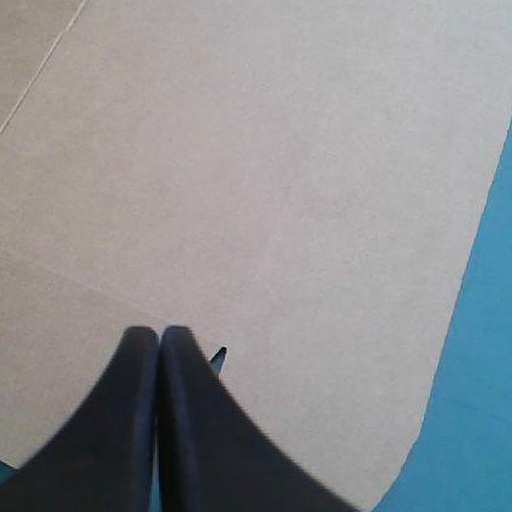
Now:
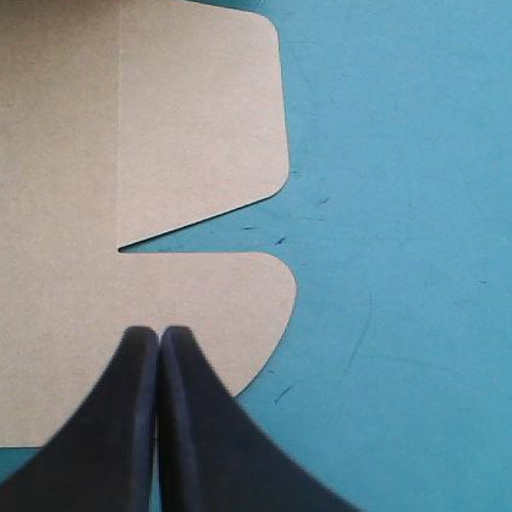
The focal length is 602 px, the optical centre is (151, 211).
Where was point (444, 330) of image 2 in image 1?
[503, 379]
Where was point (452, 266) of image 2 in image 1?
out of view
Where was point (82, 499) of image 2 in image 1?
on the gripper
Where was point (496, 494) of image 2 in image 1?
out of view
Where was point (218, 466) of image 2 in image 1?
on the gripper
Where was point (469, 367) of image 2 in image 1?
out of view
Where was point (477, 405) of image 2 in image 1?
out of view
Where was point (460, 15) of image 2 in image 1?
out of view
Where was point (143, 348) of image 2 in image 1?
on the gripper
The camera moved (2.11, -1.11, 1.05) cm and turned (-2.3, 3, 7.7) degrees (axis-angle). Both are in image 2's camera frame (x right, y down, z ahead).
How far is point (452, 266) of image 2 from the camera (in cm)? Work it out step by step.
Match in image 1: out of view, so can't triangulate
Depth ≈ 31.6 cm
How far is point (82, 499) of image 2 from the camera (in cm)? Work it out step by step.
Match in image 1: it moves with the camera, so can't triangulate
Depth ≈ 6.5 cm
